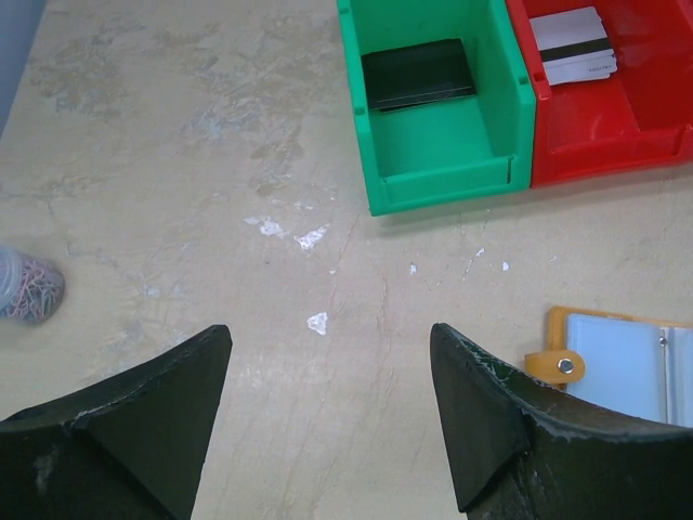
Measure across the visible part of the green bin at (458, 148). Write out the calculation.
True size ≈ 12.0 cm
Edges: (353, 108), (529, 81)
Size in pixels = √((529 − 353)² + (108 − 81)²) = 178 px
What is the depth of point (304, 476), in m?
0.299
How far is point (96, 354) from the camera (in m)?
0.340
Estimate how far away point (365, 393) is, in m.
0.311
